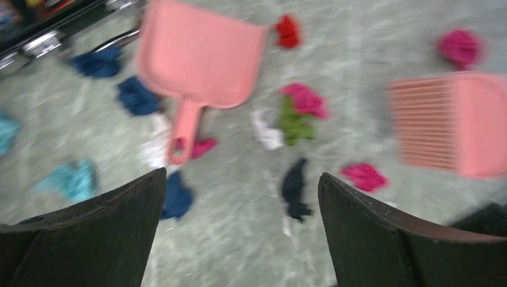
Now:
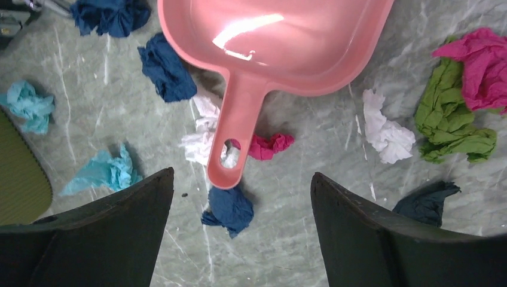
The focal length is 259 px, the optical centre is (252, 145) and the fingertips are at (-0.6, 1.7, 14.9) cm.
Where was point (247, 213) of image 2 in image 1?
[186, 200]
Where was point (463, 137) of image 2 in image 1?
[301, 129]
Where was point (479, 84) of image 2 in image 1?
[301, 103]
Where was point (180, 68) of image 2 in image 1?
[149, 92]
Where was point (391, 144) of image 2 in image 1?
[270, 138]
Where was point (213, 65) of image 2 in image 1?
[169, 91]
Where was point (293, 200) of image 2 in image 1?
[219, 189]
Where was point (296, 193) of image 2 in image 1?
[221, 183]
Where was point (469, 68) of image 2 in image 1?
[295, 96]
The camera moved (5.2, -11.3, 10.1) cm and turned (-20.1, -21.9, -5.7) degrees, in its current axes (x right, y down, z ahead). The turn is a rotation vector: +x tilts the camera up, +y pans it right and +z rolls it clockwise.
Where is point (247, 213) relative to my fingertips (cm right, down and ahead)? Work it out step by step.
Match in image 1: (186, 200)
Lens distortion: small
Corrected for the turn = (186, 200) rotated by (20.1, 21.9, 5.7) degrees = (287, 105)
Shift in y = 105 − 213 = -108 px
Pixels from centre = 105 − 145 = -40 px
Depth = (focal length × move down − pixels from centre × move ahead) ÷ shift = (259 × (-11.3) − (-40) × 10.1) ÷ (-108) = (-2926.7 − (-404)) ÷ (-108) = -2522.7 ÷ (-108) = 23.4 cm
Right of the camera = (x − centre x) × depth ÷ focal length = (247 − 252) × 23.4 ÷ 259 = -0.5 cm
Down from the camera = (y − centre y) × depth ÷ focal length = (213 − 145) × 23.4 ÷ 259 = 6.1 cm
Offset = (right, down, depth) − fingertips = (-0.5, 6.1, 23.4) − (-0.6, 1.7, 14.9) = (0.1, 4.4, 8.5) cm
Would the fingertips close on that exact spot? no
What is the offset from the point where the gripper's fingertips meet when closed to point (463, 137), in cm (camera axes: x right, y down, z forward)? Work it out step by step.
Match in image 1: (301, 129)
Lens distortion: small
Corrected for the turn = (301, 129) rotated by (20.1, 21.9, 5.7) degrees = (437, 31)
Shift in y = 31 − 137 = -106 px
Pixels from centre = 31 − 145 = -114 px
Depth = (focal length × move down − pixels from centre × move ahead) ÷ shift = (259 × (-11.3) − (-114) × 10.1) ÷ (-106) = (-2926.7 − (-1151.4)) ÷ (-106) = -1775.3 ÷ (-106) = 16.7 cm
Right of the camera = (x − centre x) × depth ÷ focal length = (463 − 252) × 16.7 ÷ 259 = 13.6 cm
Down from the camera = (y − centre y) × depth ÷ focal length = (137 − 145) × 16.7 ÷ 259 = -0.5 cm
Offset = (right, down, depth) − fingertips = (13.6, -0.5, 16.7) − (-0.6, 1.7, 14.9) = (14.2, -2.2, 1.8) cm
Would the fingertips close on that exact spot? no
